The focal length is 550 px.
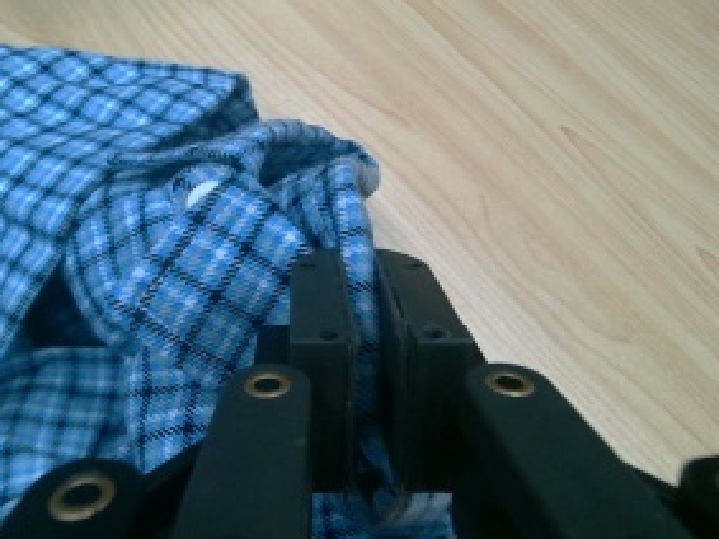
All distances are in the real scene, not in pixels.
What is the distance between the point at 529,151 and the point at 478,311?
8.5 cm

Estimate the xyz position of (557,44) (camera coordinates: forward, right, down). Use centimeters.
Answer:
(28.9, 10.0, -11.5)

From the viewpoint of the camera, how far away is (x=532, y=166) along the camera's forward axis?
245 mm

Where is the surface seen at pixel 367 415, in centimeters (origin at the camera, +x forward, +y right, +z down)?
(9.1, 0.1, 2.4)

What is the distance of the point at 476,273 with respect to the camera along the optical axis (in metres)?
0.21

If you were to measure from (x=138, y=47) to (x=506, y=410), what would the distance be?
23.2cm

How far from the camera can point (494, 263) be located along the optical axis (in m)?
0.22

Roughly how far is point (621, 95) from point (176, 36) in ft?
0.70

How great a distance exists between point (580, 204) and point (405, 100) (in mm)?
87

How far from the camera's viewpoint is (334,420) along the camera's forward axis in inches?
2.98

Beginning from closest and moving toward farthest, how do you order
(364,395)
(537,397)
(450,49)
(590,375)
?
(537,397) → (364,395) → (590,375) → (450,49)

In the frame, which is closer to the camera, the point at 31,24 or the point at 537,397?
the point at 537,397

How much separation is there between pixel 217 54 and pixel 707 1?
286 millimetres

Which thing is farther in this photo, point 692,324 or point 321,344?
point 692,324

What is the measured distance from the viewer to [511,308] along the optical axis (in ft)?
0.69

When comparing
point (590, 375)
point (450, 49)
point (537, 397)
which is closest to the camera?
point (537, 397)

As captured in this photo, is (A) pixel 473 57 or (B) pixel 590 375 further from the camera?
(A) pixel 473 57

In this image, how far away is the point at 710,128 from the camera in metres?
0.28

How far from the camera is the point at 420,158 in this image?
0.770 feet

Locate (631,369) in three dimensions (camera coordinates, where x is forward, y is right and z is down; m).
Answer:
(0.208, 0.097, 0.036)

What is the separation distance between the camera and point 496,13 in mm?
292

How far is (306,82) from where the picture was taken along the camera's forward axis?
24.2 cm

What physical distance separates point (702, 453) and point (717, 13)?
259 mm
